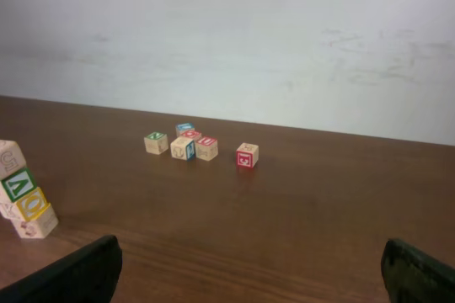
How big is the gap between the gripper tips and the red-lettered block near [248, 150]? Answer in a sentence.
From the end effector fingertips to the red-lettered block near [248, 150] it is 38cm.
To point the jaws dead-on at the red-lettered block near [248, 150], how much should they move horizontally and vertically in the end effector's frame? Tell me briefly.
The gripper should go 1cm to the left and 12cm down.
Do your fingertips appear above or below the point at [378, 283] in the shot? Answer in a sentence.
In the shot, the fingertips are above the point at [378, 283].
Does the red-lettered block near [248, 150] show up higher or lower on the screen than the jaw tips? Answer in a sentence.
The red-lettered block near [248, 150] is higher in the photo.
